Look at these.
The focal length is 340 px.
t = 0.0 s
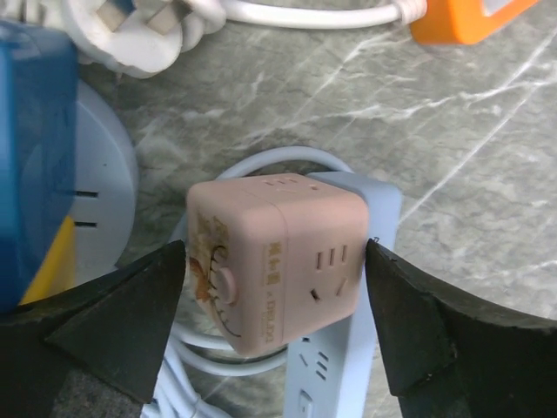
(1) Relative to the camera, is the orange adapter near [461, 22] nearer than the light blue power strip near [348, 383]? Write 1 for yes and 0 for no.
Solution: 1
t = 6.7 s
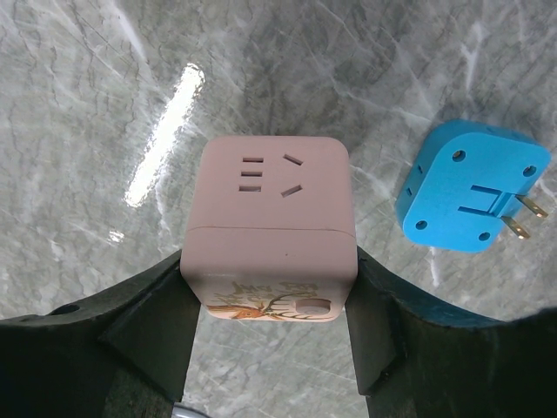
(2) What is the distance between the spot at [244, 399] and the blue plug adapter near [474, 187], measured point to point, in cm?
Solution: 26.6
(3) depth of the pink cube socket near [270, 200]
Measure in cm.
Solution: 12.0
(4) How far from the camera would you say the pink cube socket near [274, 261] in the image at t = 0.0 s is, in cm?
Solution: 11.2
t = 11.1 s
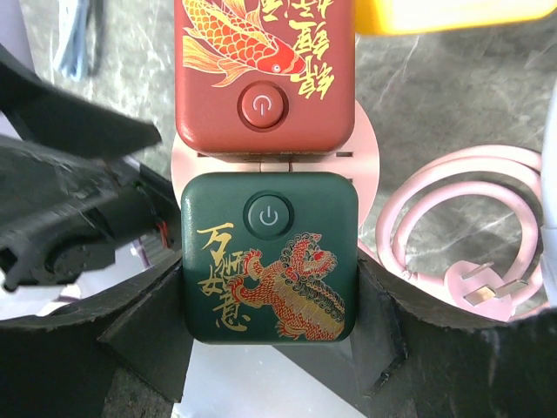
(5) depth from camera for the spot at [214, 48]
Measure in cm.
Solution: 10.2
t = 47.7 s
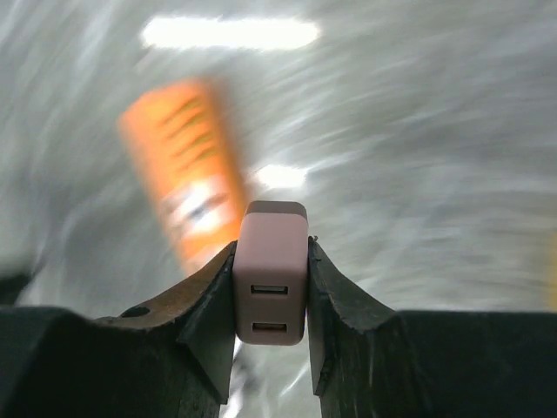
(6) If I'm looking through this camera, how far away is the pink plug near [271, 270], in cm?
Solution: 11.0
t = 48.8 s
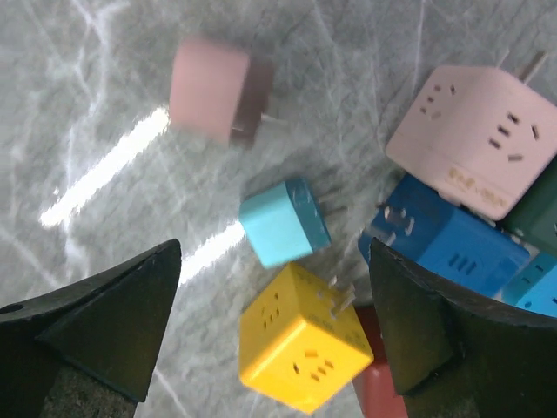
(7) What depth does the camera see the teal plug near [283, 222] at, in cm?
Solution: 19.4
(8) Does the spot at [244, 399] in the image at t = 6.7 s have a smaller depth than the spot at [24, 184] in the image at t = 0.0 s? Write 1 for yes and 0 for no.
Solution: 0
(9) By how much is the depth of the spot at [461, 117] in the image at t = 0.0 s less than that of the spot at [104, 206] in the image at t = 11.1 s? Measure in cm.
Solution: 13.9
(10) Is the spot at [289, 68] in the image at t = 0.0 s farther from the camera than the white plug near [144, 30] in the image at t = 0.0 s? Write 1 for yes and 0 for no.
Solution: 1
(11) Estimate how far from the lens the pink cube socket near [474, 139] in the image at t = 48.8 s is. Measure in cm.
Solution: 15.4
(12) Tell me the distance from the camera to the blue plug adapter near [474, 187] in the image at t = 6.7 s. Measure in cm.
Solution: 16.3
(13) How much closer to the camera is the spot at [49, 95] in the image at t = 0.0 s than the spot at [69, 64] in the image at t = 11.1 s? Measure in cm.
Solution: 26.4
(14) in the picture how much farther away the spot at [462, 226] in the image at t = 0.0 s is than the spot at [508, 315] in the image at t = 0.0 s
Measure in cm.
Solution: 17.8
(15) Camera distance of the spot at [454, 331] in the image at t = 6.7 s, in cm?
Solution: 4.9
